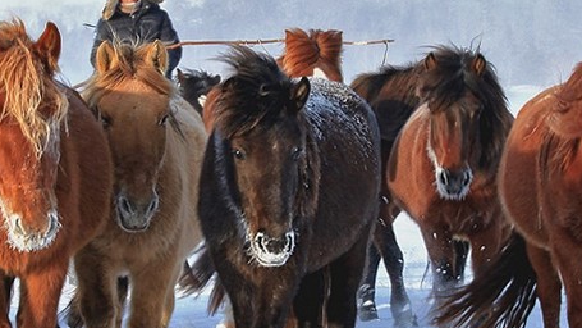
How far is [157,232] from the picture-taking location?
16.4 m

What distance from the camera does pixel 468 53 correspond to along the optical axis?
23839 millimetres

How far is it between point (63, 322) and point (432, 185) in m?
4.03

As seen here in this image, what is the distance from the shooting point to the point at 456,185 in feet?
74.6

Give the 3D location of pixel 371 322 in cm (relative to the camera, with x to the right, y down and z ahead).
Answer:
(78, 153, 2748)

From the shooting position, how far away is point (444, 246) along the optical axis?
24.2 m

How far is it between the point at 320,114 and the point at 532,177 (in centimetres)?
338

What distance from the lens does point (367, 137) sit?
1733 centimetres

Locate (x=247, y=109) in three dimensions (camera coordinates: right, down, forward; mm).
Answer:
(-215, -269, 14082)

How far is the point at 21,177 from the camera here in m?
13.2

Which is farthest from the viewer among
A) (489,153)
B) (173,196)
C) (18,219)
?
(489,153)

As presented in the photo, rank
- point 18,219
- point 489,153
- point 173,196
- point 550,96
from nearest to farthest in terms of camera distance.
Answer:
point 18,219, point 173,196, point 550,96, point 489,153

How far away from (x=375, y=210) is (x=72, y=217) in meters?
3.56

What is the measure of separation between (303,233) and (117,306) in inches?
103

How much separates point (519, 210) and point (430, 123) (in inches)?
159

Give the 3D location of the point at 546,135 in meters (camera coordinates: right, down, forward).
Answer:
(1.69, -0.19, 18.80)

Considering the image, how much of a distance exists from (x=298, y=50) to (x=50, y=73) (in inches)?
517

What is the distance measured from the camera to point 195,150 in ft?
62.8

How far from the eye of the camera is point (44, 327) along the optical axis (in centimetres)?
1379

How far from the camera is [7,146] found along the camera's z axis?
1322cm

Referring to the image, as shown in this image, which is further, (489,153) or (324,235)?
(489,153)

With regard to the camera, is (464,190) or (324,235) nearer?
(324,235)

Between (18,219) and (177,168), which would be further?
(177,168)
